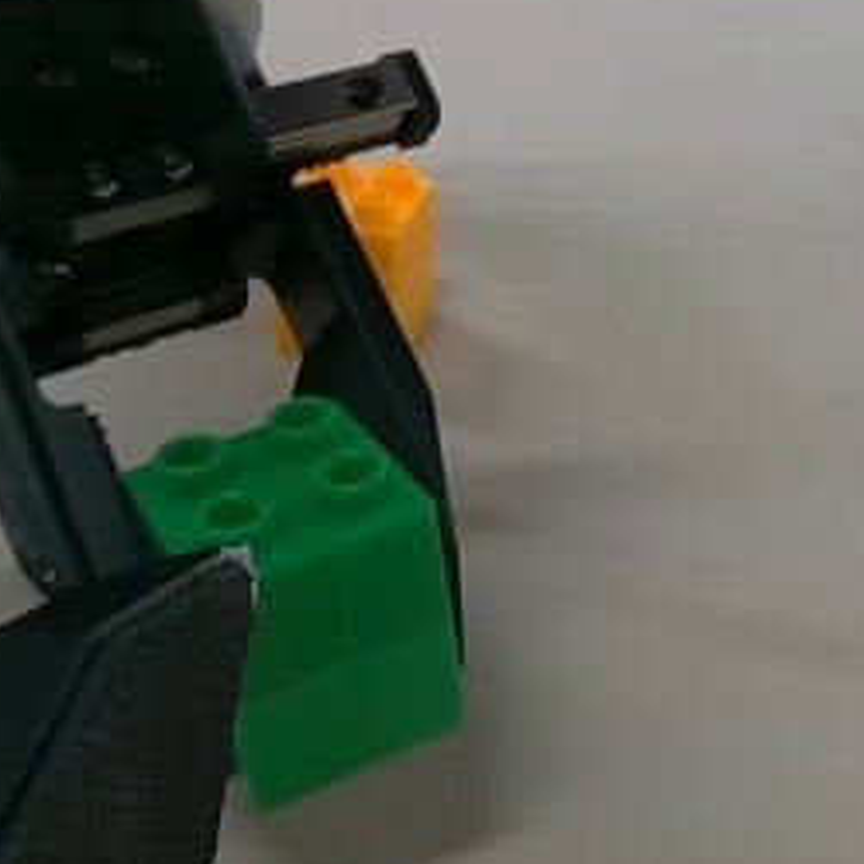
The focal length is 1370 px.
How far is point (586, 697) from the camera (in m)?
0.245
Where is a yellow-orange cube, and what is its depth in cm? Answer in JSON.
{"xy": [387, 194], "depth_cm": 29.7}
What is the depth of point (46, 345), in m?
0.200
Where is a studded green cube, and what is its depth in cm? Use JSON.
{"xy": [356, 652], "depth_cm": 18.3}
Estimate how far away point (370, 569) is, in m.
0.177
